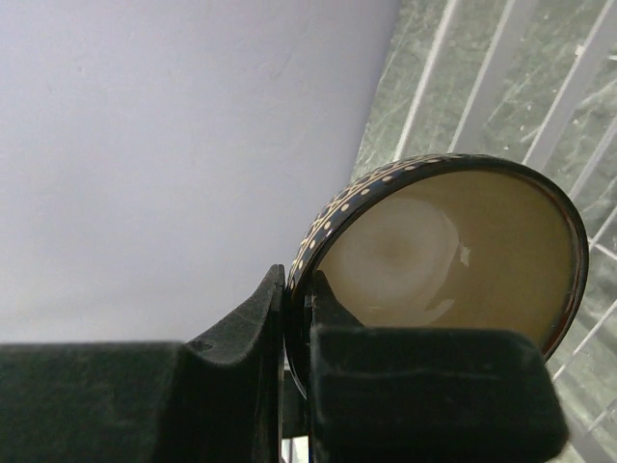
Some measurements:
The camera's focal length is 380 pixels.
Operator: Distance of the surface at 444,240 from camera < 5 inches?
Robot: No
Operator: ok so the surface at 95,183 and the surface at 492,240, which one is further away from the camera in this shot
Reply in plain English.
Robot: the surface at 95,183
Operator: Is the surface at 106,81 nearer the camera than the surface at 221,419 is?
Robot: No
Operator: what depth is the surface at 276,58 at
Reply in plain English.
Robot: Approximately 21.6 inches.
